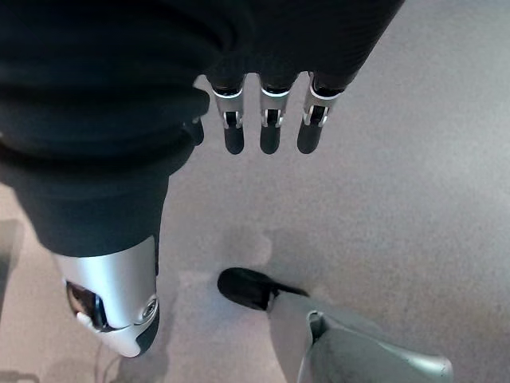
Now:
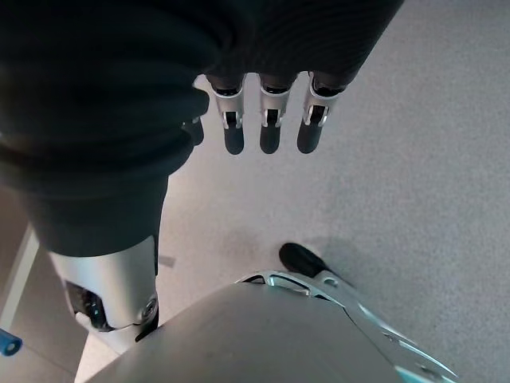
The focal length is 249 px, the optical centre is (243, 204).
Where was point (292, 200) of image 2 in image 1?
[221, 217]
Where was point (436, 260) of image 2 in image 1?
[369, 243]
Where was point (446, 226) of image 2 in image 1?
[368, 208]
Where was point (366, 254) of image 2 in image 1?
[306, 255]
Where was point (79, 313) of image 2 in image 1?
on the gripper
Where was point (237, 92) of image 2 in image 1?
on the gripper
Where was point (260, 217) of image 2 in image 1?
[189, 244]
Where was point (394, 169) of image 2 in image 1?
[311, 164]
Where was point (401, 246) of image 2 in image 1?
[335, 238]
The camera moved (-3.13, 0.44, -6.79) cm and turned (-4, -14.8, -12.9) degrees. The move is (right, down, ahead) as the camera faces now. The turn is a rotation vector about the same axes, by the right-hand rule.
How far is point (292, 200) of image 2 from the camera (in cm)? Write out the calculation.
Same point in image 1: (221, 217)
Lens distortion: small
Corrected for the turn = (221, 217) rotated by (4, 14.8, 12.9) degrees = (285, 202)
Parallax in x = 285 - 292 = -7 px, too small to triangulate
Depth ≈ 63.3 cm
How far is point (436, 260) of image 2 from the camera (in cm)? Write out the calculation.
Same point in image 1: (369, 243)
Lens distortion: small
Corrected for the turn = (369, 243) rotated by (4, 14.8, 12.9) degrees = (448, 271)
Parallax in x = 448 - 436 = 12 px
Pixels from centre = 448 - 243 = 205 px
Depth = (focal length × move right - pixels from centre × move ahead) / parallax = (249 × (-3.13) - 205 × (-6.79)) / 12 = (-779.37 - (-1391.95)) / 12 = 612.58 / 12 = 51.0 cm
